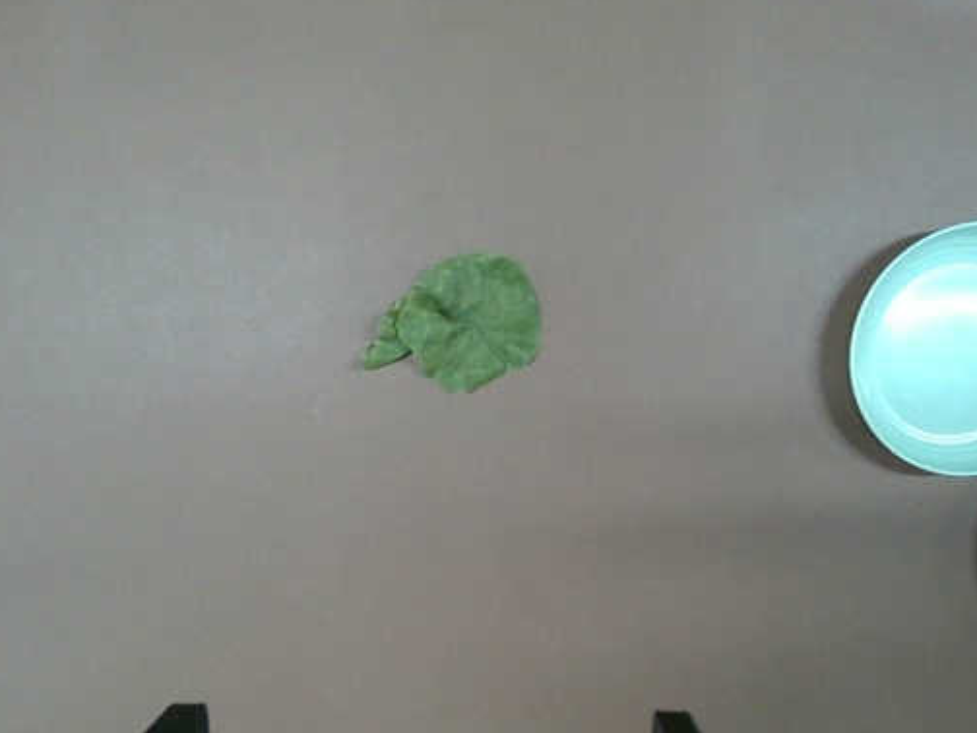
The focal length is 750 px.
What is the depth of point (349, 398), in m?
0.619
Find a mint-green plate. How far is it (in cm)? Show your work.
Pixel: (970, 359)
Opposite edges: (971, 223), (971, 474)
Span in pixels = 474 − 223 = 251 px
Actual span ≈ 19.6 cm
Depth = focal length × actual span ÷ span in pixels = 750 × 19.6 ÷ 251 = 58.6 cm
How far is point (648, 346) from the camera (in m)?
0.611
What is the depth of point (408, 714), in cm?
66.0
